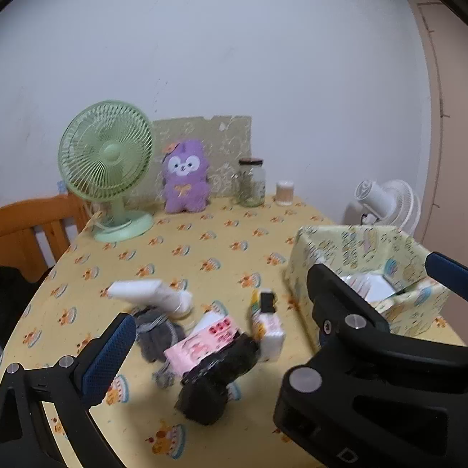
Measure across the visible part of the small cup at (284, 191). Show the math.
Physical span ~ 7.1 cm
Endpoints: (283, 204), (285, 181)
Apparent span = sqrt((285 - 283)**2 + (204 - 181)**2) = 23 px
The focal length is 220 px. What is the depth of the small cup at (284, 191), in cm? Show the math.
Distance = focal length * physical span / apparent span = 220 * 7.1 / 23 = 67.9 cm
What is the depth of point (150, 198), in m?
0.705
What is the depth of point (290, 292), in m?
0.327
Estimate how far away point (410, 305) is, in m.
0.163
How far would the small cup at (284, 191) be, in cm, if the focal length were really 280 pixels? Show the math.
Distance = focal length * physical span / apparent span = 280 * 7.1 / 23 = 86.4 cm
